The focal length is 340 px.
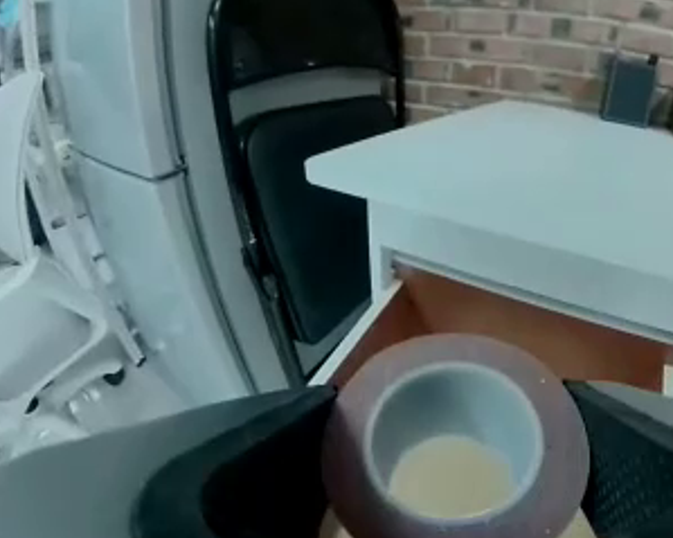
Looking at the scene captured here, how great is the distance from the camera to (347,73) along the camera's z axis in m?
0.597

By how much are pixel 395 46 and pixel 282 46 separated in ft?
0.990

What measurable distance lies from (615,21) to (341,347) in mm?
749

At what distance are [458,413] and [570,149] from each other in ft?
1.138

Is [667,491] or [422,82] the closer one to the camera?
[667,491]

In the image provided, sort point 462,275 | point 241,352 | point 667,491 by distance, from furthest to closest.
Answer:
point 241,352 > point 462,275 > point 667,491

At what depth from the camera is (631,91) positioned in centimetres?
38.5

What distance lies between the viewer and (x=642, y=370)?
232 millimetres

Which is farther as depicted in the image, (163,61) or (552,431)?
(163,61)

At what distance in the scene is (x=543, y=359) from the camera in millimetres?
306

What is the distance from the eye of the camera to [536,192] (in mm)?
210

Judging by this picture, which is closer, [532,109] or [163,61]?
[163,61]

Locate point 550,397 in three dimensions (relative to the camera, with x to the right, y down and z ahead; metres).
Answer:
(0.051, 0.035, 0.074)

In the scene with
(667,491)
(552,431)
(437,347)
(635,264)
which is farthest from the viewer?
(635,264)

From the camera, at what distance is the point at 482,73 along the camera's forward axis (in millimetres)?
631

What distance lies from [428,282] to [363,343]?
0.291 feet

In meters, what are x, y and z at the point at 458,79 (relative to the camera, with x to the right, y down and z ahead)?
(0.261, -0.444, 0.679)

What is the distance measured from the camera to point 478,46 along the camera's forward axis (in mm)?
605

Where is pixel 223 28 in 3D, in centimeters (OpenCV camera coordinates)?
(-16.3, -29.2, 38.4)

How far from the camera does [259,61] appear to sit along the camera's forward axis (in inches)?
17.14

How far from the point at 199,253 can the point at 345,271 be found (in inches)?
10.14

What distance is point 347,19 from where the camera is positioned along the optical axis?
0.508 meters

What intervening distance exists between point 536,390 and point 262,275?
49.9cm
